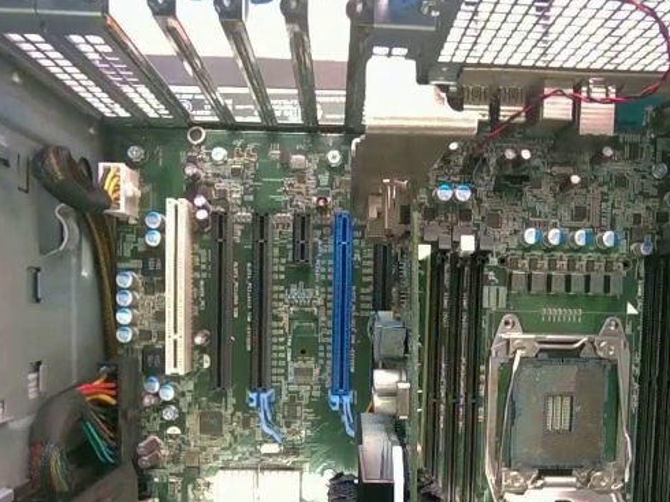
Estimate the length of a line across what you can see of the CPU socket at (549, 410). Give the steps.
Physical size ≈ 7.6 cm
Edge pixels: (486, 410), (626, 410)
Apparent size = 626 - 486 = 140 px
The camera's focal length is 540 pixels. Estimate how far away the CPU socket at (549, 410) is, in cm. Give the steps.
Depth = focal length * physical size / apparent size = 540 * 7.6 / 140 = 29.3 cm
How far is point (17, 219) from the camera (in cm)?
20.3
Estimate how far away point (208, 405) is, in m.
0.28
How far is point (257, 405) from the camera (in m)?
0.27
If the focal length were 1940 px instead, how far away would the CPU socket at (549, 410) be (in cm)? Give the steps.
Depth = focal length * physical size / apparent size = 1940 * 7.6 / 140 = 105.3 cm
